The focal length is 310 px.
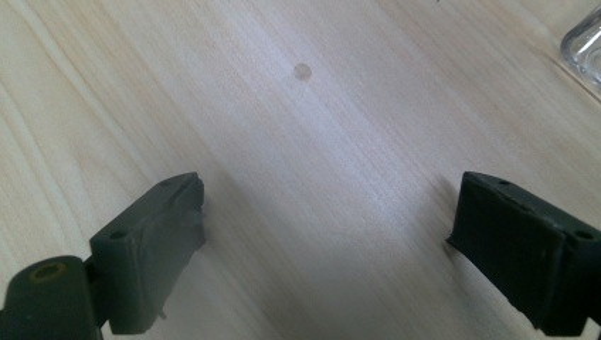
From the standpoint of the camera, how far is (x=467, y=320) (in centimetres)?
9.6

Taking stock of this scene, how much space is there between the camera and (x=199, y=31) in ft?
0.373

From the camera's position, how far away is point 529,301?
6.5 cm

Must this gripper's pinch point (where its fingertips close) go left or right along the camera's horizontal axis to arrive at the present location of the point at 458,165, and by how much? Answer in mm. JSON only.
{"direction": "right", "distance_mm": 45}

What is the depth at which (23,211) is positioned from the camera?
10.4 cm

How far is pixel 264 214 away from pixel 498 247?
66 millimetres

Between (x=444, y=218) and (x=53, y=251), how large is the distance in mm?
130

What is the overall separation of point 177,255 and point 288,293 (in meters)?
0.040

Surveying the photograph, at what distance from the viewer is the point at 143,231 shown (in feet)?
0.203

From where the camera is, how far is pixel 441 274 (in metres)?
0.099

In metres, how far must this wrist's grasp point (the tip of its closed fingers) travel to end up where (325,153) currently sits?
0.014

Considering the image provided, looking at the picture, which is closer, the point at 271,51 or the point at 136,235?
the point at 136,235

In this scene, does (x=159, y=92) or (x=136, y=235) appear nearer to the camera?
(x=136, y=235)

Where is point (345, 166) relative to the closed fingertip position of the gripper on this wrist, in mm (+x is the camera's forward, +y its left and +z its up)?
(-8, -6, 8)

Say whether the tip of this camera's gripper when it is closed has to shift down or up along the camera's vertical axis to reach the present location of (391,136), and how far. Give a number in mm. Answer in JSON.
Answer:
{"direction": "up", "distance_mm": 18}

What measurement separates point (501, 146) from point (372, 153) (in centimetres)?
4.4

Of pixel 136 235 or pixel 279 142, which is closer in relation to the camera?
pixel 136 235

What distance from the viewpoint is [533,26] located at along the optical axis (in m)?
0.112

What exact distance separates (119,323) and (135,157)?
0.200ft

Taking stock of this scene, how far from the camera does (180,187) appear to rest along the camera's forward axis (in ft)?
0.256

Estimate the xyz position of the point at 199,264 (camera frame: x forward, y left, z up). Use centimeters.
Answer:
(10.0, 3.3, -3.1)

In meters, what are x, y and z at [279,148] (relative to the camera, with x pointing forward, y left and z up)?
(0.106, 0.007, 0.007)

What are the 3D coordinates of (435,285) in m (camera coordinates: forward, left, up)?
(0.098, -0.043, -0.037)

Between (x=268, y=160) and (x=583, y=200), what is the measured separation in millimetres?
106

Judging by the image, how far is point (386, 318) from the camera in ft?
0.317
